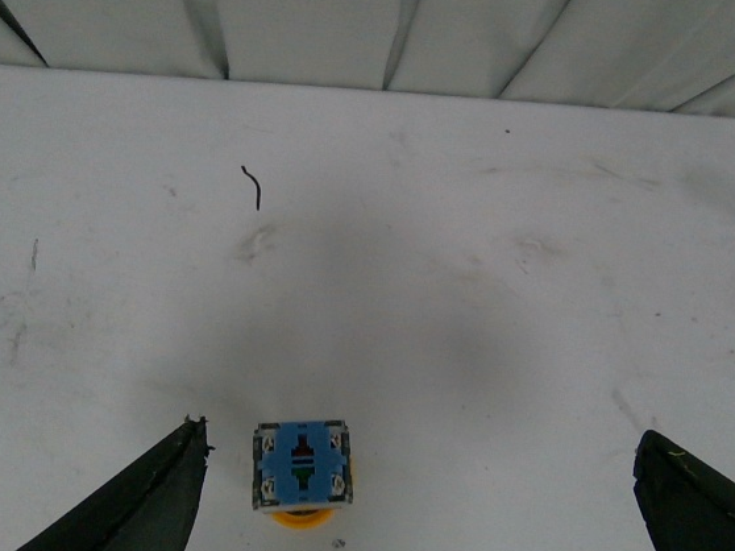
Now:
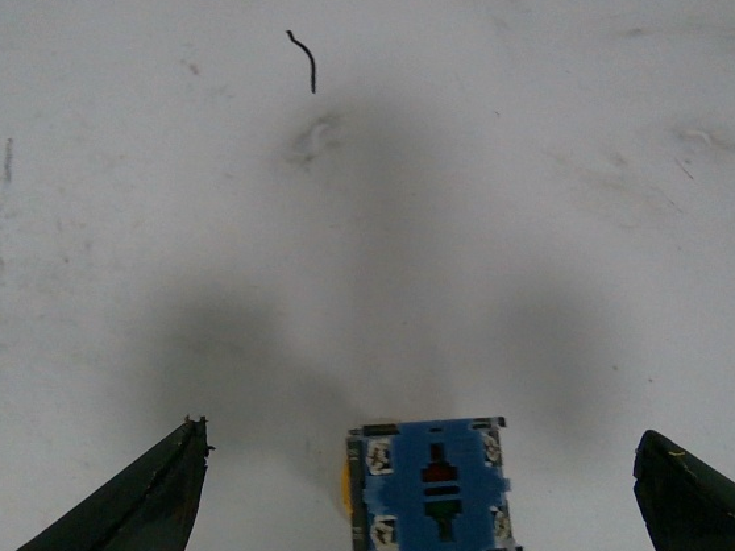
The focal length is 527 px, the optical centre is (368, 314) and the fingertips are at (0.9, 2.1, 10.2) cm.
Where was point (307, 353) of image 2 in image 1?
[242, 394]
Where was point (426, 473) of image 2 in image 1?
[294, 451]
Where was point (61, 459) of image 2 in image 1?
[60, 467]
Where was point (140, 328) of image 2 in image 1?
[122, 374]
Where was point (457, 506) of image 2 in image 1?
[312, 471]
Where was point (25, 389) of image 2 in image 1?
[36, 417]
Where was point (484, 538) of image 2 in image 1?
[326, 489]
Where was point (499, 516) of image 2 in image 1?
[338, 478]
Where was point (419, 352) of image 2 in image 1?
[323, 391]
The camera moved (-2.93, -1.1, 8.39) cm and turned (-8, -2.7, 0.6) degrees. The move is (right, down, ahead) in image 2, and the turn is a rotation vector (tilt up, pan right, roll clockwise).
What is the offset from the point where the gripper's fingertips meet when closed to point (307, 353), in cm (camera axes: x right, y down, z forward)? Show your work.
In image 1: (242, 394)
Lens distortion: small
Corrected for the turn = (242, 394) rotated by (8, 2.7, -0.6) degrees = (270, 321)
Disparity in x = 270 − 307 = -37 px
Pixels from centre = 270 − 368 = -98 px
Depth = (focal length × move right − pixels from centre × move ahead) ÷ disparity = (527 × (-2.93) − (-98) × 8.39) ÷ (-37) = (-1544.11 − (-822.22)) ÷ (-37) = -721.89 ÷ (-37) = 19.5 cm
Right of the camera = (x − centre x) × depth ÷ focal length = (307 − 368) × 19.5 ÷ 527 = -2.3 cm
Down from the camera = (y − centre y) × depth ÷ focal length = (353 − 314) × 19.5 ÷ 527 = 1.4 cm
Offset = (right, down, depth) − fingertips = (-2.3, 1.4, 19.5) − (0.9, 2.1, 10.2) = (-3.2, -0.7, 9.3) cm
Between the fingers? no
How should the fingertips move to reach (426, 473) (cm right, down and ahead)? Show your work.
In image 1: (294, 451)
Lens distortion: small
Corrected for the turn = (294, 451) rotated by (8, 2.7, -0.6) degrees = (322, 375)
Disparity in x = 322 − 426 = -104 px
Pixels from centre = 322 − 368 = -46 px
Depth = (focal length × move right − pixels from centre × move ahead) ÷ disparity = (527 × (-2.93) − (-46) × 8.39) ÷ (-104) = (-1544.11 − (-385.94)) ÷ (-104) = -1158.17 ÷ (-104) = 11.1 cm
Right of the camera = (x − centre x) × depth ÷ focal length = (426 − 368) × 11.1 ÷ 527 = 1.2 cm
Down from the camera = (y − centre y) × depth ÷ focal length = (473 − 314) × 11.1 ÷ 527 = 3.3 cm
Offset = (right, down, depth) − fingertips = (1.2, 3.3, 11.1) − (0.9, 2.1, 10.2) = (0.3, 1.2, 0.9) cm
Between the fingers? maybe
